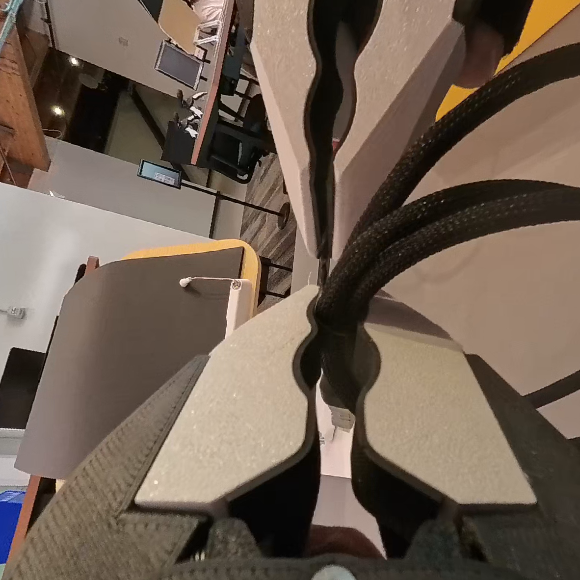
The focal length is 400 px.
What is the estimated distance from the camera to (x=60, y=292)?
450.6cm

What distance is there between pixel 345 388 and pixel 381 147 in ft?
0.23

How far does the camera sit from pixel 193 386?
87 mm

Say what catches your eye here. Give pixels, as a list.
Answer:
- bundled hdmi cables (401,235)

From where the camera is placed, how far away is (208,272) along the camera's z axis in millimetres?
522

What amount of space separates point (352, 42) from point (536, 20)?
0.31 meters

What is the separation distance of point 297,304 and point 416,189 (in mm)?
417

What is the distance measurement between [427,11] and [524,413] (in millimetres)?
95

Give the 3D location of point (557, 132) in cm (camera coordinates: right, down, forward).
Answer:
(21.6, -12.6, 30.4)

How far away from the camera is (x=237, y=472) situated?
2.63 inches

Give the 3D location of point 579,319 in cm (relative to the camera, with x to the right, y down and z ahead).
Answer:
(20.0, 2.1, 24.9)

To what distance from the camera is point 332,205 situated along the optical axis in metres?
0.12

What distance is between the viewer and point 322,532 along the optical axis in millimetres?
103

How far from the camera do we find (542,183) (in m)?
0.09

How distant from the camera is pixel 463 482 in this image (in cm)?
6.0
